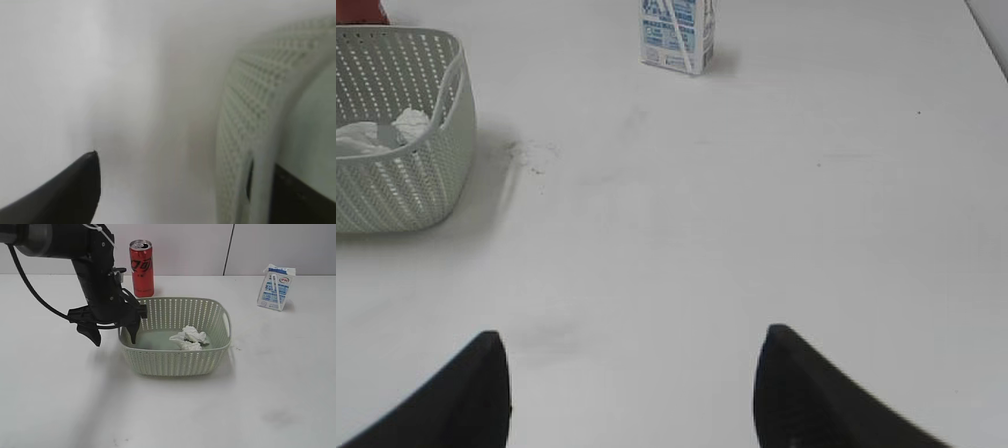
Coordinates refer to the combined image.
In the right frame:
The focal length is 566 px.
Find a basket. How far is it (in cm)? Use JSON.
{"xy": [373, 190], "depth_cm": 39.1}
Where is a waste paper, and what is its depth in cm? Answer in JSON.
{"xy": [411, 123], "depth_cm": 50.5}
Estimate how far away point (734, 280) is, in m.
0.408
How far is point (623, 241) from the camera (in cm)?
43.5
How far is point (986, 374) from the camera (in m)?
0.358
